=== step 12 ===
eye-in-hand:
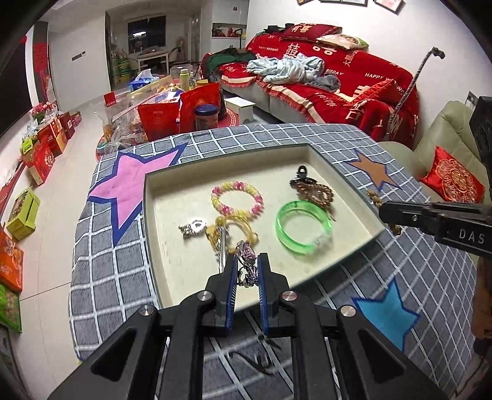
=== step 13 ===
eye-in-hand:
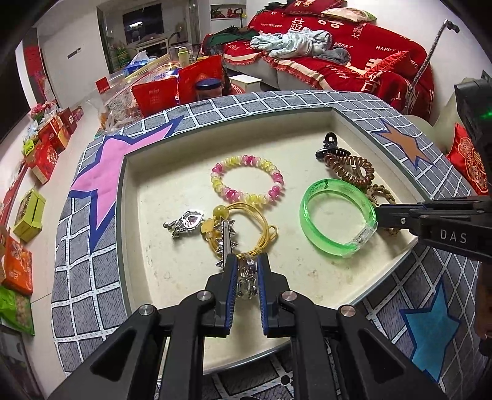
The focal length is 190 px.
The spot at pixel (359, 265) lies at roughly 14 cm from the camera.
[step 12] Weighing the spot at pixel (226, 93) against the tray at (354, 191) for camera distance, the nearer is the tray at (354, 191).
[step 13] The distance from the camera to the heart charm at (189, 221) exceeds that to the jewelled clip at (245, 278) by 3 cm.
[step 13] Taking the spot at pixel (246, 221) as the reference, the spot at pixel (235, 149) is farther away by 6 cm.
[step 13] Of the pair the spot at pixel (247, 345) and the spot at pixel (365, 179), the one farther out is the spot at pixel (365, 179).
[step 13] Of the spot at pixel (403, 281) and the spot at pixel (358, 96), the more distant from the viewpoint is the spot at pixel (358, 96).
